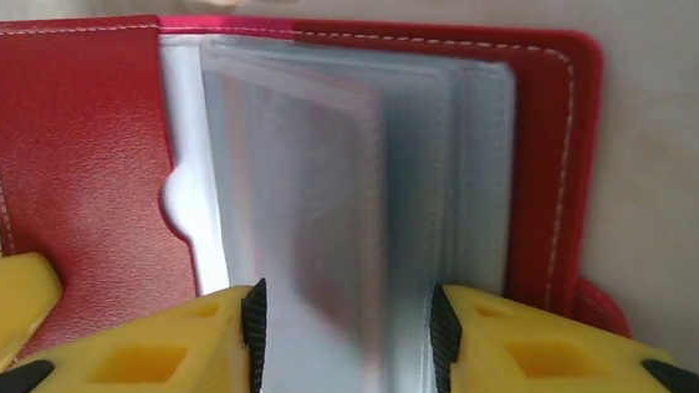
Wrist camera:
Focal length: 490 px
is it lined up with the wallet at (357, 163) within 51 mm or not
yes
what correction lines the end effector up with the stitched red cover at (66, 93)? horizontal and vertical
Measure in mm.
74 mm left, 24 mm up
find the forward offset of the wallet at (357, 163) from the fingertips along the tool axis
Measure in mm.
approximately 9 mm
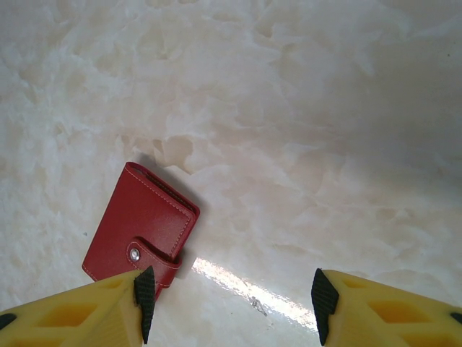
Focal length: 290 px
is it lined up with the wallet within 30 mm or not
no
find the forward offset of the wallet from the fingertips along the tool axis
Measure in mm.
approximately 109 mm
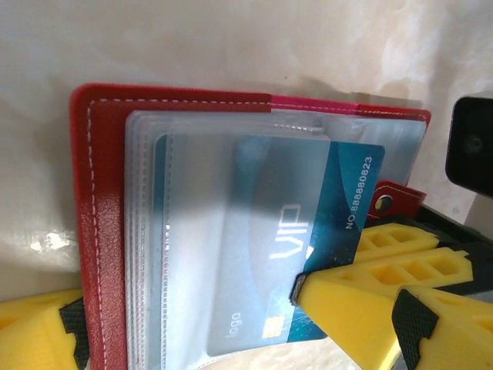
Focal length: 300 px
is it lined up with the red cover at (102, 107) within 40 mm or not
no
